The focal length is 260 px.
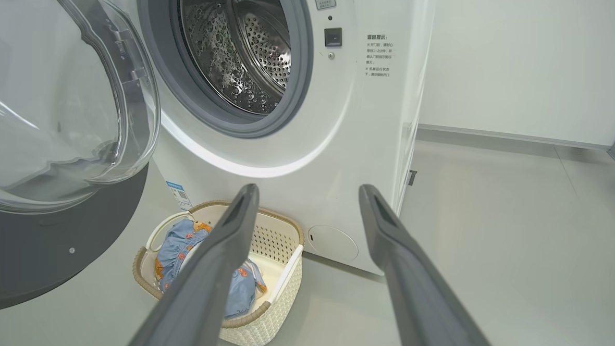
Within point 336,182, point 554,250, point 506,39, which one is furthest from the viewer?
point 506,39

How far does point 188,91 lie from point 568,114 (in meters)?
1.024

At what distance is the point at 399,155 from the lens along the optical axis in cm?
37.0

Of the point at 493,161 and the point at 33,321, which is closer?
the point at 33,321

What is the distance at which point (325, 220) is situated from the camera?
0.485 metres

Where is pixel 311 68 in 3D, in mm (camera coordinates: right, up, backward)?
(5, 143, -361)

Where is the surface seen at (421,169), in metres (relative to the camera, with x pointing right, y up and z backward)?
(0.377, 0.013, -0.865)

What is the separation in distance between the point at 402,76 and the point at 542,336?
50.2 centimetres

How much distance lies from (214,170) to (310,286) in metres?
0.320

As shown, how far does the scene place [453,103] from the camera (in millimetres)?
863

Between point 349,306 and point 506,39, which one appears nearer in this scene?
point 349,306

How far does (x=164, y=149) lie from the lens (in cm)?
57.0

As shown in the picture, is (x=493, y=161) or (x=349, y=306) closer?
(x=349, y=306)

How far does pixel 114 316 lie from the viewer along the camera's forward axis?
0.498 meters

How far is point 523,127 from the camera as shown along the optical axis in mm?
819

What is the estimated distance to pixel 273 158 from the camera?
47.4 cm

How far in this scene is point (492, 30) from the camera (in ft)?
2.371

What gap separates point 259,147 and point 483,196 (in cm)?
64.3

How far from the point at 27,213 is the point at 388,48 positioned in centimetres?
42.7

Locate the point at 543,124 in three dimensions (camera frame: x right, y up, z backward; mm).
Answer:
(719, 147, -791)

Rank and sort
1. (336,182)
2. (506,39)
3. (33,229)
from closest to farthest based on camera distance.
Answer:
(33,229)
(336,182)
(506,39)

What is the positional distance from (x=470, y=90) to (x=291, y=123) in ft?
2.269

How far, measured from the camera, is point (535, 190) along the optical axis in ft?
2.383
